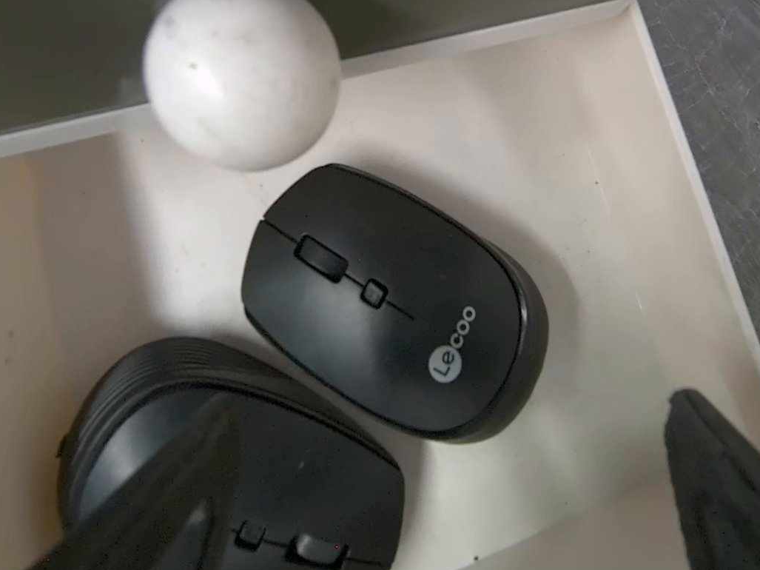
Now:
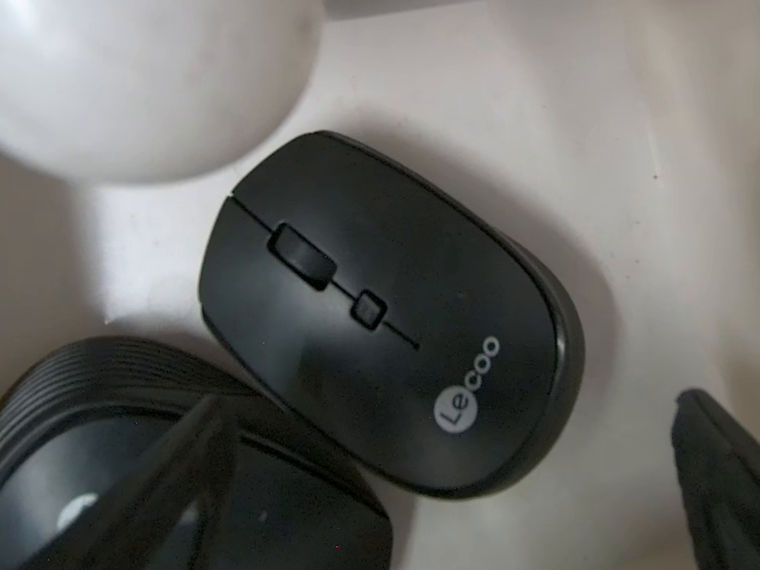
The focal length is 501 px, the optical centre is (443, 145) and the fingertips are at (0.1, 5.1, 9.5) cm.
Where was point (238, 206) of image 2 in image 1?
[269, 226]
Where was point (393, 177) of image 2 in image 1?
[389, 194]
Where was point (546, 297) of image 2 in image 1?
[510, 275]
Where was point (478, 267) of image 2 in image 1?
[456, 256]
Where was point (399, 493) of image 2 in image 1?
[406, 439]
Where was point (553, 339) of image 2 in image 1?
[517, 307]
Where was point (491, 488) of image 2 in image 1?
[479, 427]
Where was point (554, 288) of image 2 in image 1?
[516, 269]
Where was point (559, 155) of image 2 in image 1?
[518, 171]
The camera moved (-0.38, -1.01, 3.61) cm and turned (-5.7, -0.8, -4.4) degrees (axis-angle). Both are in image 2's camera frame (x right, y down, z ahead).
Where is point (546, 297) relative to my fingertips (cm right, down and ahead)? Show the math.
In image 1: (510, 275)
Lens distortion: small
Without the rotation = (510, 275) rotated by (5.7, 0.8, 4.4) degrees = (508, 228)
Shift in y = 228 - 297 = -69 px
Pixels from centre = 228 - 145 = 83 px
Depth = (focal length × move down - pixels from centre × move ahead) / shift = (501 × (-1.01) - 83 × 3.61) / (-69) = (-506.01 - 299.63) / (-69) = -805.64 / (-69) = 11.7 cm
Right of the camera ≈ 2.4 cm
Down from the camera ≈ 3.3 cm
Offset = (right, down, depth) - fingertips = (2.4, 3.3, 11.7) - (0.1, 5.1, 9.5) = (2.3, -1.8, 2.2) cm
Between the fingers? no
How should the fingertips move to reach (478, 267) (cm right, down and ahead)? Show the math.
In image 1: (456, 256)
Lens distortion: small
Without the rotation = (456, 256) rotated by (5.7, 0.8, 4.4) degrees = (456, 206)
Shift in y = 206 - 267 = -61 px
Pixels from centre = 206 - 145 = 61 px
Depth = (focal length × move down - pixels from centre × move ahead) / shift = (501 × (-1.01) - 61 × 3.61) / (-61) = (-506.01 - 220.21) / (-61) = -726.22 / (-61) = 11.9 cm
Right of the camera ≈ 0.8 cm
Down from the camera ≈ 2.7 cm
Offset = (right, down, depth) - fingertips = (0.8, 2.7, 11.9) - (0.1, 5.1, 9.5) = (0.7, -2.4, 2.4) cm
Between the fingers? no
